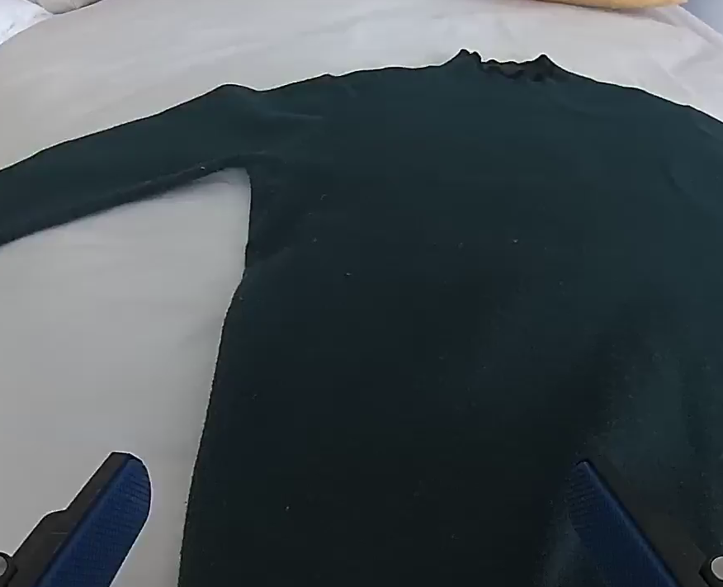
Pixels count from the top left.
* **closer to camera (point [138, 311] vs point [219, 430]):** Point [219, 430].
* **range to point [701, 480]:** 149 mm.
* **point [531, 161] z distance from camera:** 305 mm.
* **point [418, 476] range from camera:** 164 mm.
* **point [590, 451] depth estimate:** 163 mm.
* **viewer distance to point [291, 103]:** 413 mm.
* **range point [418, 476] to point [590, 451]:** 63 mm.
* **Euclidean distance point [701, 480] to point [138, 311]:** 280 mm.
